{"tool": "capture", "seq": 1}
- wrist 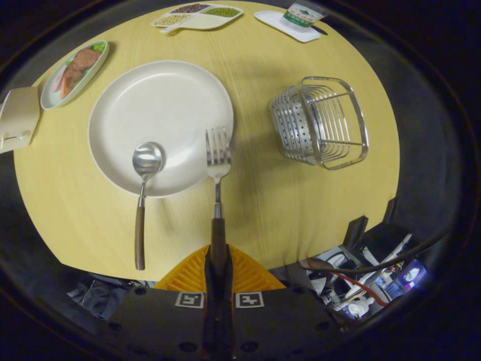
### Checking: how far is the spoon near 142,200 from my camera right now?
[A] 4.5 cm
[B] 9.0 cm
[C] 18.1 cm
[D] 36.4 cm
C

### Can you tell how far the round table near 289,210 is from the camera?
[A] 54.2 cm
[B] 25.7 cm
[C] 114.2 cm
B

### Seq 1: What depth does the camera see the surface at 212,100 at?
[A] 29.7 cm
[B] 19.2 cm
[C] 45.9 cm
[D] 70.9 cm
B

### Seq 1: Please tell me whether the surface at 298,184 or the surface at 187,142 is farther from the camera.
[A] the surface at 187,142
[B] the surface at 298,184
B

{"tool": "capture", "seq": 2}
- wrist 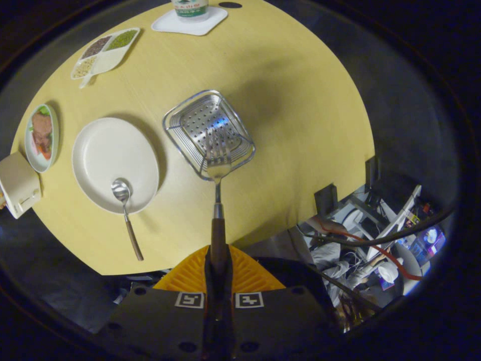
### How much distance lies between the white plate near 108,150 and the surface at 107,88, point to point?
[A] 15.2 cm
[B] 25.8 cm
A

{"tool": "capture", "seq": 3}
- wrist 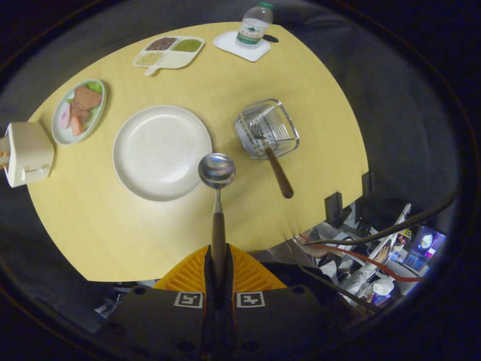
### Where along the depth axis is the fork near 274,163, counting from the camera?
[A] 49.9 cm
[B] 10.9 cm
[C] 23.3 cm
C

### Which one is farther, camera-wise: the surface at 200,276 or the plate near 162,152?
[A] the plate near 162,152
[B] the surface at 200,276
A

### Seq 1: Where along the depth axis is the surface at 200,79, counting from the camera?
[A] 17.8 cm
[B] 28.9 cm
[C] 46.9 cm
A

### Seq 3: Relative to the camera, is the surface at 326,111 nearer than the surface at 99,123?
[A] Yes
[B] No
B

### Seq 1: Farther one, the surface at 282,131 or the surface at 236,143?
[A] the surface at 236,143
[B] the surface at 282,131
A

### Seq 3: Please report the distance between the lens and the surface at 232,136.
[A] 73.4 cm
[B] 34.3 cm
B

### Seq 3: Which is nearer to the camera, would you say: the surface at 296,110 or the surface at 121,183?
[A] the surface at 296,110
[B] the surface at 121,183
B

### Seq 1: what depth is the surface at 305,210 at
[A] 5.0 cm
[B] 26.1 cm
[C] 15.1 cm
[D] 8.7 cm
B

